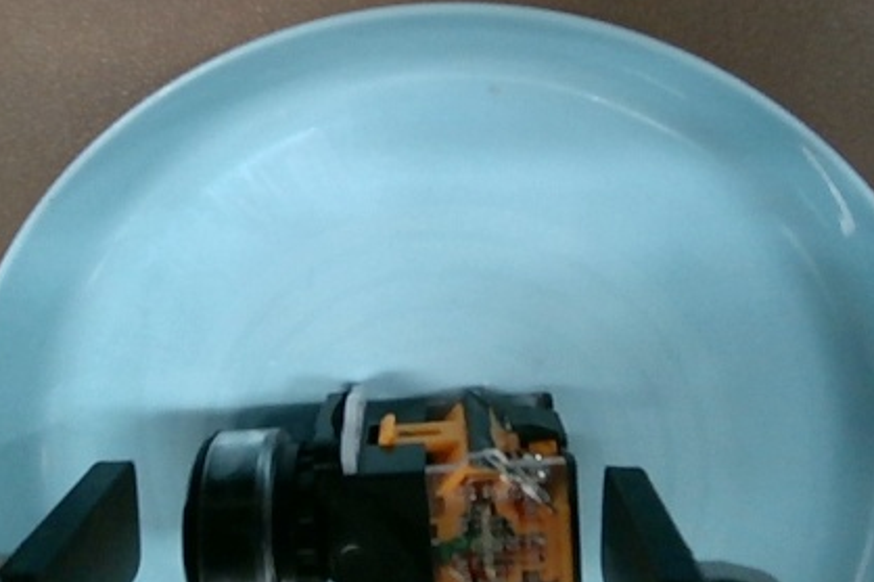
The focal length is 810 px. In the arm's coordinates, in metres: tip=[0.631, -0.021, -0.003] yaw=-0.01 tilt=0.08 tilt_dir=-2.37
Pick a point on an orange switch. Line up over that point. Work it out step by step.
Orange switch: pixel (415, 534)
Where the gripper would land: (369, 512)
Error right in the picture ≈ 0.011 m
Error up in the picture ≈ 0.011 m, ignoring height (the point only appears below the landing spot because of the viewpoint)
Picture right, in the arm's axes = (cos(yaw), sin(yaw)) = (cos(-0.01), sin(-0.01)) = (1.000, -0.010)
Picture up, in the arm's axes = (-sin(yaw), cos(yaw)) = (0.010, 1.000)
Move = error right × picture right + error up × picture up = 0.011 × (1.000, -0.010) + 0.011 × (0.010, 1.000) = (0.011, 0.011) m
New position = tip + move = (0.631, -0.021) + (0.011, 0.011) = (0.642, -0.010) m
Length of the move = √(0.011² + 0.011²) = 0.016 m
Lined up to begin with (within 0.02 m)? 0.016 < 0.02, so yes
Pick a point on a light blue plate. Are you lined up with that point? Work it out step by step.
Light blue plate: pixel (475, 197)
Where the gripper would land: (369, 512)
Error right in the picture ≈ 0.021 m
Error up in the picture ≈ 0.065 m
Picture right, in the arm's axes = (cos(yaw), sin(yaw)) = (cos(-0.01), sin(-0.01)) = (1.000, -0.010)
Picture up, in the arm's axes = (-sin(yaw), cos(yaw)) = (0.010, 1.000)
Move = error right × picture right + error up × picture up = 0.021 × (1.000, -0.010) + 0.065 × (0.010, 1.000) = (0.022, 0.065) m
New position = tip + move = (0.631, -0.021) + (0.022, 0.065) = (0.653, 0.044) m
Length of the move = √(0.022² + 0.065²) = 0.069 m
Lined up (within 0.02 m)? 0.069 ≥ 0.02, so no
